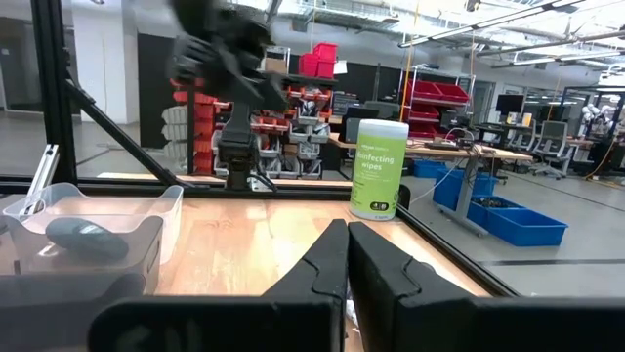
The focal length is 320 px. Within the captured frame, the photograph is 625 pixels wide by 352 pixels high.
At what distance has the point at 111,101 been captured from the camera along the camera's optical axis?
13.164ft

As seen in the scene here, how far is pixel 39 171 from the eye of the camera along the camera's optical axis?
0.611 meters

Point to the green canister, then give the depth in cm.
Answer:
(377, 183), 67.7 cm

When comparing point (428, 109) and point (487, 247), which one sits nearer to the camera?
point (487, 247)

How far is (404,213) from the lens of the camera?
712 millimetres

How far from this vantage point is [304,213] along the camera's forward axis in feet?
2.312

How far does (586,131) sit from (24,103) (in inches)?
309.63

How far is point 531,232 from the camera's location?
252.0 cm

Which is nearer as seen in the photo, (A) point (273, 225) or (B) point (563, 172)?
(A) point (273, 225)

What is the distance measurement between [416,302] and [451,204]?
3.343 meters

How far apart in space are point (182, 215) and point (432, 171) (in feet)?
11.093

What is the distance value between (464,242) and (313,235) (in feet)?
7.588

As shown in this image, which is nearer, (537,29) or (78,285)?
(78,285)

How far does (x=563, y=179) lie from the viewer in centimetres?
517.2

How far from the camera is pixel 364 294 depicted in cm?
7.9

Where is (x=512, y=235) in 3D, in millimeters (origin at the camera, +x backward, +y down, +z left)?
(-2563, 464, -1623)

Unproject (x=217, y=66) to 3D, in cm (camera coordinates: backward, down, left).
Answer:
(-37.7, -13.4, 11.5)

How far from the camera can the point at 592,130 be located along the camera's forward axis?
15.782 ft
